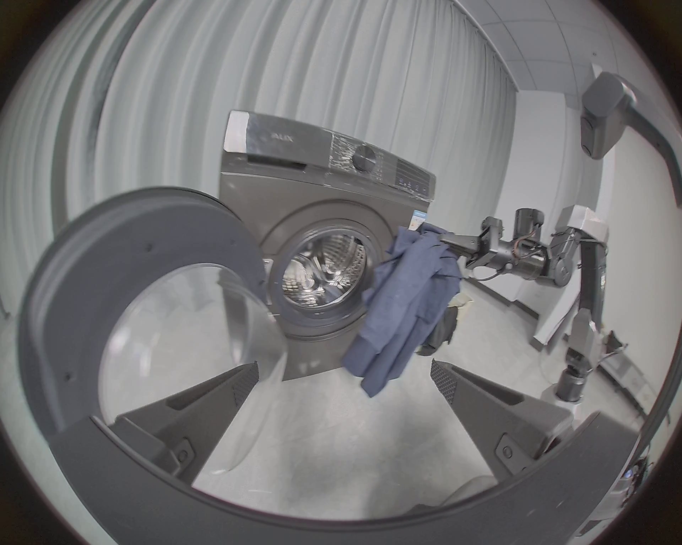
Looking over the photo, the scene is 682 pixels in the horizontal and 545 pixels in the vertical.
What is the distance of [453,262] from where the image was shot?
30.7cm

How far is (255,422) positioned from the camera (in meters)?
0.477

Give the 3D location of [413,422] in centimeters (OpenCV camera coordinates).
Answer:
(29.2, 60.8, 58.0)

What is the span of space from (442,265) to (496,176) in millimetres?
2307

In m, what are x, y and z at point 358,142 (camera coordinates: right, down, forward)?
(0.039, -0.292, 0.361)

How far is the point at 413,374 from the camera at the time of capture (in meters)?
0.815

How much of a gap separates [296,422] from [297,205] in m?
0.682

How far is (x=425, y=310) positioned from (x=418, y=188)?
14.18 inches

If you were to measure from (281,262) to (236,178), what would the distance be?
210mm

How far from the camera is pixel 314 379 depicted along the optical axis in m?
0.698

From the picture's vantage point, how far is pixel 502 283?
1870 mm

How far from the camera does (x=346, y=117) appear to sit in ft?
2.576

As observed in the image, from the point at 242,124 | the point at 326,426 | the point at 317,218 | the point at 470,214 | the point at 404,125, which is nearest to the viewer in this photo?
the point at 242,124

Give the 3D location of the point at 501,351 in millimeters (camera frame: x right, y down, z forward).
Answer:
(1271, 629, 1097)

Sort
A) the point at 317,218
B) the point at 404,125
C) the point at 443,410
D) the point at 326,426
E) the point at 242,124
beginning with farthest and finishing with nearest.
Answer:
the point at 404,125 → the point at 443,410 → the point at 326,426 → the point at 317,218 → the point at 242,124

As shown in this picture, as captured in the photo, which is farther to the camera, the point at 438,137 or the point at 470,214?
the point at 470,214

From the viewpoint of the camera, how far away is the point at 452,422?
0.584 meters

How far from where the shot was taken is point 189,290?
167mm

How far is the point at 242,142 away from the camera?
0.263 meters

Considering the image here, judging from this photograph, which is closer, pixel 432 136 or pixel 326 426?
pixel 326 426

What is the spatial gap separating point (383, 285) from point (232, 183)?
0.335 metres

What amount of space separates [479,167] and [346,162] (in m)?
1.829

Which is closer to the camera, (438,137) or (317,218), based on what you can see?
(317,218)
